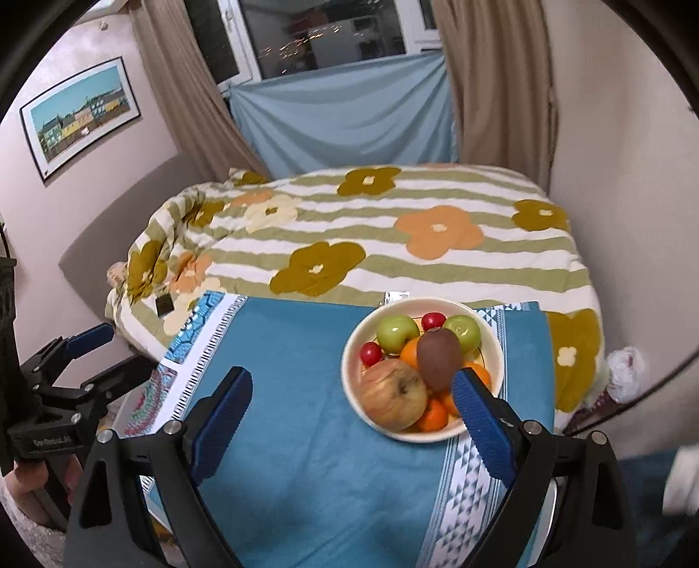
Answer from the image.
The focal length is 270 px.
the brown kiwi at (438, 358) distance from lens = 0.253 m
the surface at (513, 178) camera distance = 0.967 m
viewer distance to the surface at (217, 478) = 0.275 m
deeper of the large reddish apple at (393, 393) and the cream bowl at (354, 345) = The cream bowl
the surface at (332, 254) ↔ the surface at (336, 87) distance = 1.064 m
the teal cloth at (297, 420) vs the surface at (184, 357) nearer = The teal cloth at (297, 420)
